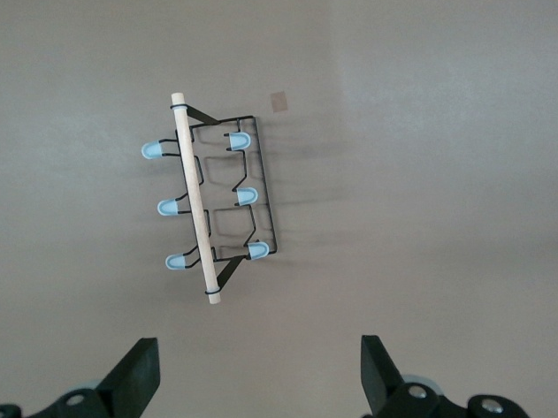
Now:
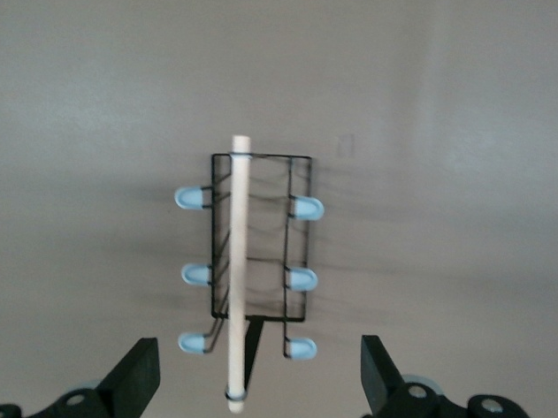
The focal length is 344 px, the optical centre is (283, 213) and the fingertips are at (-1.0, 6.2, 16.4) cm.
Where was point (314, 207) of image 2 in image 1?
[244, 139]
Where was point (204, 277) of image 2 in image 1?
[175, 207]
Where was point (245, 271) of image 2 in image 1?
[200, 193]
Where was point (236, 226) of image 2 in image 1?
[185, 159]
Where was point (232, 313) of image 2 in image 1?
[196, 227]
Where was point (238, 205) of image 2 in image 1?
[183, 143]
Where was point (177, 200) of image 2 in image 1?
[143, 154]
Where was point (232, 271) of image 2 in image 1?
[189, 195]
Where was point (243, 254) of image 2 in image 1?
[195, 180]
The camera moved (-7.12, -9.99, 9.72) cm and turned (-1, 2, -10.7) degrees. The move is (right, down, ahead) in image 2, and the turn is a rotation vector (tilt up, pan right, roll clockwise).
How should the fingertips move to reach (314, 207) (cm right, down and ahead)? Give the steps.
Same point in image 1: (244, 139)
Lens distortion: small
With the camera's turn undone = (244, 139) rotated by (1, -2, 10.7) degrees = (247, 125)
Shift in y = 125 − 207 = -82 px
Pixels from centre = 125 − 213 = -88 px
Depth = (focal length × move down − pixels from centre × move ahead) ÷ shift = (344 × (-9.99) − (-88) × 9.72) ÷ (-82) = (-3436.56 − (-855.36)) ÷ (-82) = -2581.2 ÷ (-82) = 31.5 cm
Right of the camera = (x − centre x) × depth ÷ focal length = (314 − 283) × 31.5 ÷ 344 = 2.8 cm
Down from the camera = (y − centre y) × depth ÷ focal length = (207 − 213) × 31.5 ÷ 344 = -0.5 cm
From the fingertips = (right, down, depth) − fingertips = (2.8, -0.5, 31.5) − (-1.0, 6.2, 16.4) = (3.8, -6.7, 15.1) cm
Between the fingers? no
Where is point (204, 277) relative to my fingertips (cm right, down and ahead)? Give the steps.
Same point in image 1: (175, 207)
Lens distortion: small
With the camera's turn undone = (175, 207) rotated by (1, -2, 10.7) degrees = (165, 180)
Shift in y = 180 − 277 = -97 px
Pixels from centre = 180 − 213 = -33 px
Depth = (focal length × move down − pixels from centre × move ahead) ÷ shift = (344 × (-9.99) − (-33) × 9.72) ÷ (-97) = (-3436.56 − (-320.76)) ÷ (-97) = -3115.8 ÷ (-97) = 32.1 cm
Right of the camera = (x − centre x) × depth ÷ focal length = (204 − 283) × 32.1 ÷ 344 = -7.4 cm
Down from the camera = (y − centre y) × depth ÷ focal length = (277 − 213) × 32.1 ÷ 344 = 6.0 cm
From the fingertips = (right, down, depth) − fingertips = (-7.4, 6.0, 32.1) − (-1.0, 6.2, 16.4) = (-6.4, -0.2, 15.7) cm
Between the fingers? no
